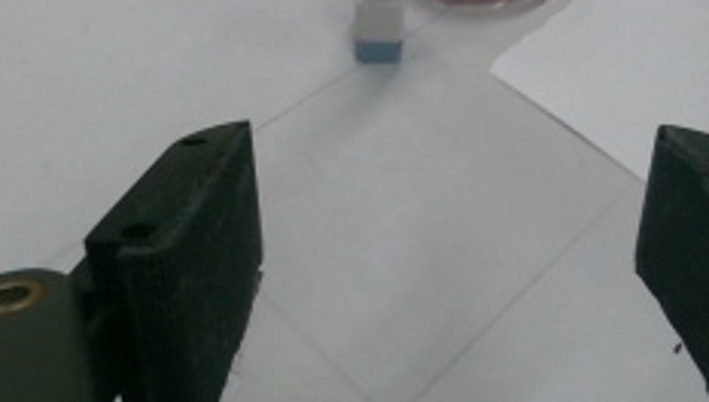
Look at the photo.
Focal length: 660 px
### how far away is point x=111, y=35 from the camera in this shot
22.4 cm

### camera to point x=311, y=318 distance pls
16.5 cm

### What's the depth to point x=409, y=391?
15.4 cm

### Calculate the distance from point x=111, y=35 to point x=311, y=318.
12.3 cm

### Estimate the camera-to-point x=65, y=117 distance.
20.2 cm

